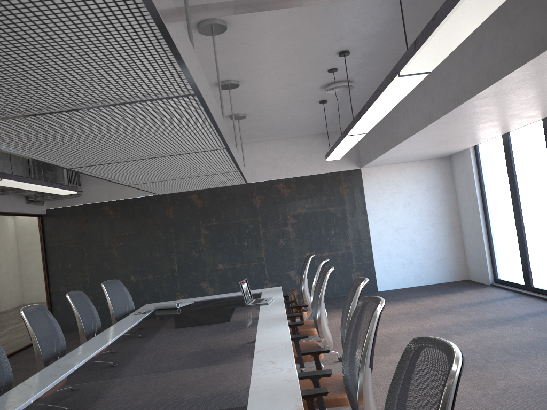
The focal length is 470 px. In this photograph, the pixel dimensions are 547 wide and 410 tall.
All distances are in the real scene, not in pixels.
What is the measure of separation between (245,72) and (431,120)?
221 cm

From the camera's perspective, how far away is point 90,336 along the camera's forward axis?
521 centimetres

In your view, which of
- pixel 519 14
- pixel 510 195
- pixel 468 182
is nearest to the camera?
pixel 519 14

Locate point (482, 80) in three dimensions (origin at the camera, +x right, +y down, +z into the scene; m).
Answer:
(1.83, -1.09, 4.15)

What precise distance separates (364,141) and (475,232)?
2737mm

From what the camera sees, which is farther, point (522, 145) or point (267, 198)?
point (267, 198)

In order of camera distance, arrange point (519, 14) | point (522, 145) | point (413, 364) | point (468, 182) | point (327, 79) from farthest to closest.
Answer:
1. point (468, 182)
2. point (522, 145)
3. point (327, 79)
4. point (519, 14)
5. point (413, 364)

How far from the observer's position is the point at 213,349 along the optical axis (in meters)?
3.54

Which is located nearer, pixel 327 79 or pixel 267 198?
pixel 327 79

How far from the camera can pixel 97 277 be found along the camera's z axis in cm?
961

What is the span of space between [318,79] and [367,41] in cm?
118

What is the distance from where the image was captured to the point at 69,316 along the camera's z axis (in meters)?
9.58

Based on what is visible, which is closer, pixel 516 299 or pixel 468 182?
pixel 516 299

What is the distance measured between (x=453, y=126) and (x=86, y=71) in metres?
5.04

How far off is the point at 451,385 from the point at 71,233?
953cm

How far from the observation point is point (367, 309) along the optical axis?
2.40m

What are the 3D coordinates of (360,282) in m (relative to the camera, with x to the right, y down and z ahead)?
(0.59, 0.53, 3.22)

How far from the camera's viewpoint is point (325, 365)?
5220 millimetres

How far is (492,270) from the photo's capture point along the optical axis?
28.5 feet

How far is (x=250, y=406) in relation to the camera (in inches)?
90.5

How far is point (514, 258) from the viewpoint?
789 cm

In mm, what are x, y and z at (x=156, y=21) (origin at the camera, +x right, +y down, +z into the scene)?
(-369, -580, 1499)

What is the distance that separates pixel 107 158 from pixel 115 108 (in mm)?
1464
